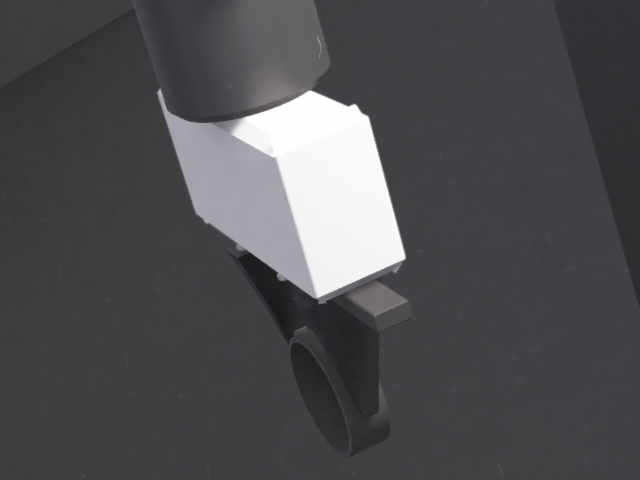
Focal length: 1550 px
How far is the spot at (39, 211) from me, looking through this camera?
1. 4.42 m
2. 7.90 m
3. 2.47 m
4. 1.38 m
3.
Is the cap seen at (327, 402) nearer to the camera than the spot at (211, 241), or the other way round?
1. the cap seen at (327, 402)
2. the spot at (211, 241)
1.
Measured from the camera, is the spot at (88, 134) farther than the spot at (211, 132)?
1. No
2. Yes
2.
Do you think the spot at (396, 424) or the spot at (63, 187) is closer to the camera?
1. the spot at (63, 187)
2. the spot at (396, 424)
2.
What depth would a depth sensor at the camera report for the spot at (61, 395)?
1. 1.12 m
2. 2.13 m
2.
